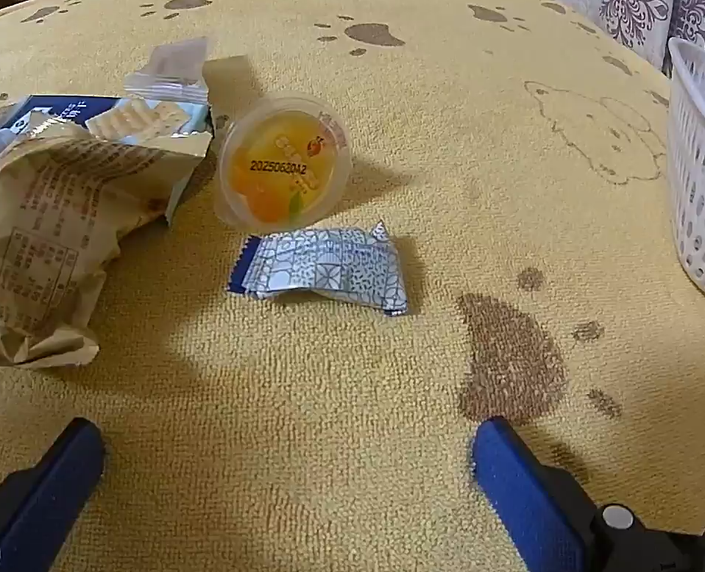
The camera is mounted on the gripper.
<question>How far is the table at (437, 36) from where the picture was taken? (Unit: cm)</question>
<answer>28.0</answer>
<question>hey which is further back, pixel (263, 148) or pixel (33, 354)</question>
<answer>pixel (263, 148)</answer>
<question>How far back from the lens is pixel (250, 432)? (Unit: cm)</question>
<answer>10.9</answer>
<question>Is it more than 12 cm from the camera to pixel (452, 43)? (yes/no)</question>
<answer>Yes.</answer>
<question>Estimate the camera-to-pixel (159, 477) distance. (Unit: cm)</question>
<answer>9.8</answer>
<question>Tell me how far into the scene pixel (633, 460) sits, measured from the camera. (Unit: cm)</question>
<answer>11.3</answer>
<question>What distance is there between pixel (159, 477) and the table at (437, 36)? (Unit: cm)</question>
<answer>30.8</answer>
